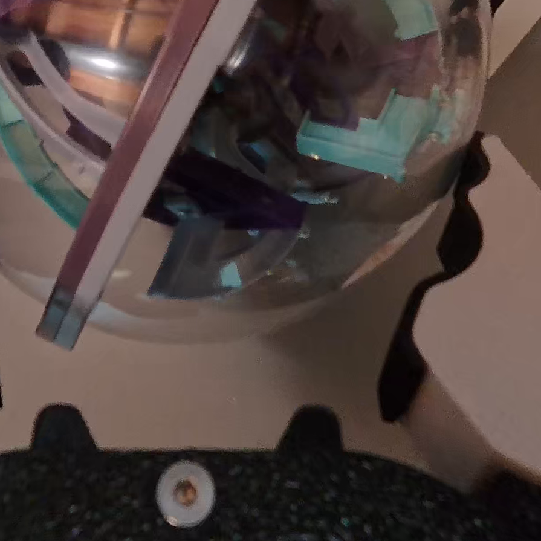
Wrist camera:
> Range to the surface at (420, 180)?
Depth: 10.7 centimetres.
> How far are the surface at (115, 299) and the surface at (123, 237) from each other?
approx 2.7 centimetres
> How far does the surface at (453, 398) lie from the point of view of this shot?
The surface at (453, 398) sits about 7.2 centimetres away.
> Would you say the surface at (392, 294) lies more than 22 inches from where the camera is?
Nope.
